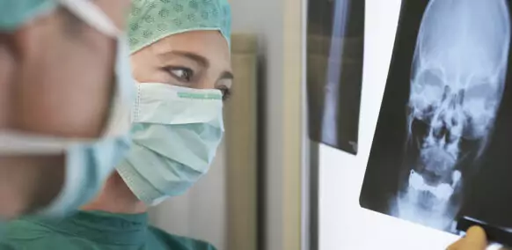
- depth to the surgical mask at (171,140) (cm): 98.6
